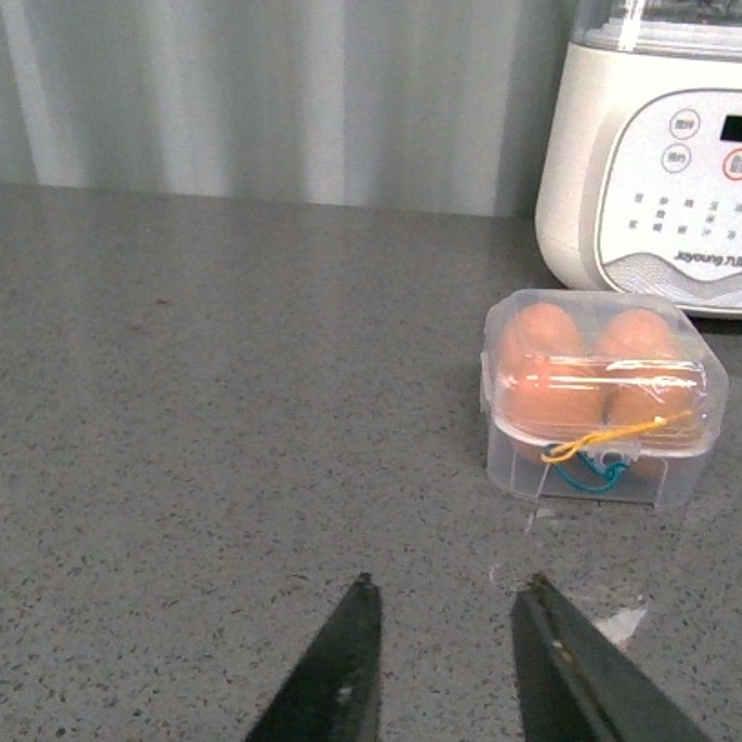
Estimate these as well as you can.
From the tips of the fingers, how far forward along the approach axis is the box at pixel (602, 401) (centimetres)?
about 20.2 cm
